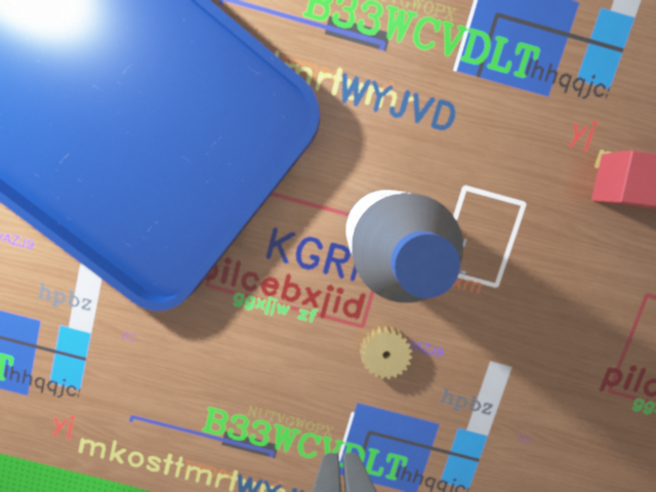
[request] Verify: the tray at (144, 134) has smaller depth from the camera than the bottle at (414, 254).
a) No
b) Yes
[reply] a
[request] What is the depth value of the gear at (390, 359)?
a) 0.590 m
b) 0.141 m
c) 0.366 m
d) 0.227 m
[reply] c
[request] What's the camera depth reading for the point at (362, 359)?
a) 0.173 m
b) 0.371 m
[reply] b
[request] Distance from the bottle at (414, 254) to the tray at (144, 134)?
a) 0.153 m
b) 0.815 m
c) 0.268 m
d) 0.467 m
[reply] c
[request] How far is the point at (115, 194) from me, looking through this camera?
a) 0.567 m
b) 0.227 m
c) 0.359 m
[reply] c
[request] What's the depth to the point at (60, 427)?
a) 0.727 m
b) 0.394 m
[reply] b
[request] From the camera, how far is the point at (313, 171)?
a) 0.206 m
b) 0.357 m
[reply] b
